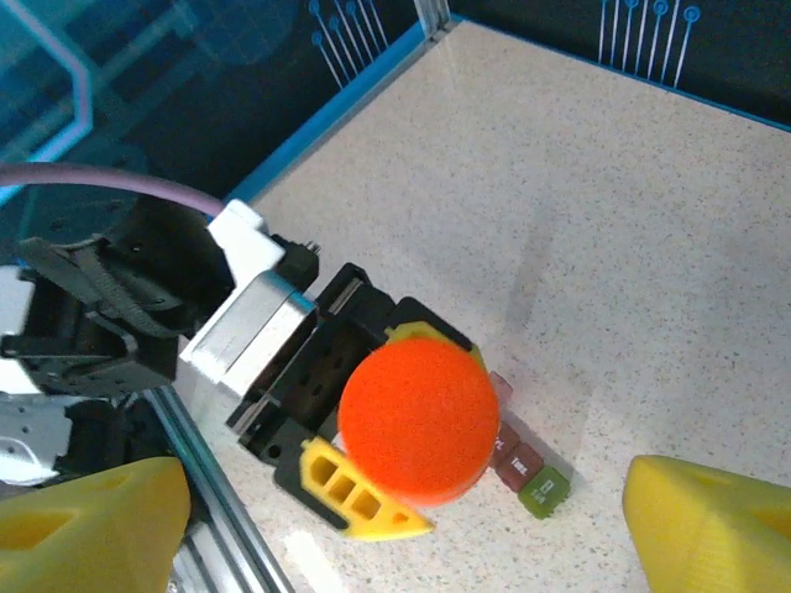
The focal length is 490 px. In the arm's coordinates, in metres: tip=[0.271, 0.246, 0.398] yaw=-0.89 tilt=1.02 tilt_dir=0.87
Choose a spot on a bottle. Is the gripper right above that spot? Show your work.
Bottle: pixel (419, 421)
Spot straight below the gripper: (536, 560)
Offset right in the picture ≈ -0.009 m
Offset up in the picture ≈ 0.025 m
Picture right, in the arm's axes = (cos(yaw), sin(yaw)) = (cos(-0.89), sin(-0.89)) = (0.629, -0.777)
Picture up, in the arm's axes = (-sin(yaw), cos(yaw)) = (0.777, 0.629)
Move = offset right × picture right + offset up × picture up = -0.009 × (0.629, -0.777) + 0.025 × (0.777, 0.629) = (0.014, 0.023) m
Goal = tip + move = (0.271, 0.246) + (0.014, 0.023) = (0.285, 0.269) m
Length of the move = √(0.014² + 0.023²) = 0.027 m
Lined up (within 0.02 m)? 0.027 ≥ 0.02, so no
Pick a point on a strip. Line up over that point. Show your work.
Strip: pixel (528, 467)
Spot straight below the gripper: (536, 560)
Offset right in the picture ≈ 0.004 m
Offset up in the picture ≈ 0.072 m
Picture right, in the arm's axes = (cos(yaw), sin(yaw)) = (cos(-0.89), sin(-0.89)) = (0.629, -0.777)
Picture up, in the arm's axes = (-sin(yaw), cos(yaw)) = (0.777, 0.629)
Move = offset right × picture right + offset up × picture up = 0.004 × (0.629, -0.777) + 0.072 × (0.777, 0.629) = (0.058, 0.042) m
Goal = tip + move = (0.271, 0.246) + (0.058, 0.042) = (0.329, 0.288) m
Length of the move = √(0.058² + 0.042²) = 0.072 m
Lined up to begin with (within 0.02 m)? 0.072 ≥ 0.02, so no
